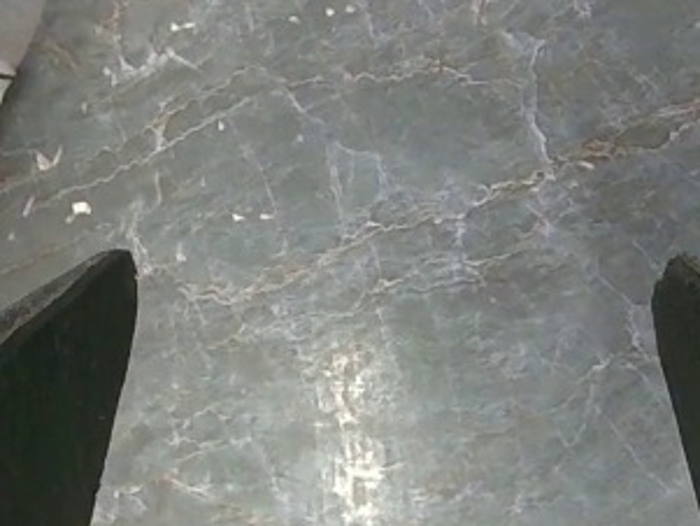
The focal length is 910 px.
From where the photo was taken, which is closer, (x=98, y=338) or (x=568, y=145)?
(x=98, y=338)

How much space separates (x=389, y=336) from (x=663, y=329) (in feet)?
0.519

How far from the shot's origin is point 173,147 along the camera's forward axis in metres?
0.328

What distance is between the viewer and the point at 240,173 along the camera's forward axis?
0.319 meters

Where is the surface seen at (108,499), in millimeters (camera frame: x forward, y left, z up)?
(332, 84, -81)

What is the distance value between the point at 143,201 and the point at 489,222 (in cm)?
12.7

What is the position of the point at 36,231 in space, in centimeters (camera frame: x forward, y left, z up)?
(34.7, 11.7, 1.2)

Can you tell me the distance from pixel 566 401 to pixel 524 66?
105 mm

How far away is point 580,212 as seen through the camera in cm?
27.8

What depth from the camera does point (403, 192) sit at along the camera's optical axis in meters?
0.297

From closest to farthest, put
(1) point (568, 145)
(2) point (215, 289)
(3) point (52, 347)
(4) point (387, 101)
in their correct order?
(3) point (52, 347) → (1) point (568, 145) → (4) point (387, 101) → (2) point (215, 289)

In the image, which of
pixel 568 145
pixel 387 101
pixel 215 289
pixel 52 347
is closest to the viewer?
pixel 52 347

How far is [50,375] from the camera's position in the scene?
0.118m

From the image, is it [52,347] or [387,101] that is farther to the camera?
[387,101]

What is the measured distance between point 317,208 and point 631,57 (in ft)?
0.372

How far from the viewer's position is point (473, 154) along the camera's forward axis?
29.0 cm

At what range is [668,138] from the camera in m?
0.269

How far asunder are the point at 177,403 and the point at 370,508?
0.251 ft

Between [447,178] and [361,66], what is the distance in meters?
0.049

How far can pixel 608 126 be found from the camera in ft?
0.902

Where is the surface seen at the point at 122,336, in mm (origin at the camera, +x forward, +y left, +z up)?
(149, 36, -11)

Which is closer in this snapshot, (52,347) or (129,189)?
(52,347)

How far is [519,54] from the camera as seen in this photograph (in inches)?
11.22
